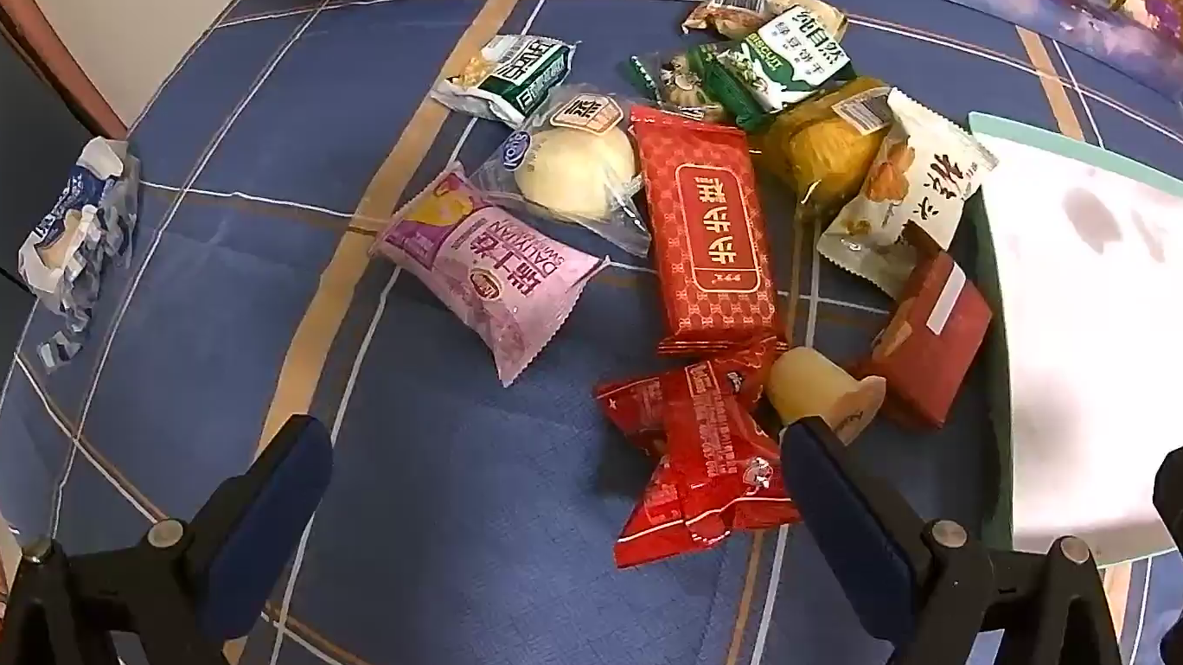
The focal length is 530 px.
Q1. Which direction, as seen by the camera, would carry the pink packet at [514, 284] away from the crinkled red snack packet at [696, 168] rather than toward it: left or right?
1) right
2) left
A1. 2) left

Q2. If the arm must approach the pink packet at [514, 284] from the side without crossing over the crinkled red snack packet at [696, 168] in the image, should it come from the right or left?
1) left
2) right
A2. 1) left

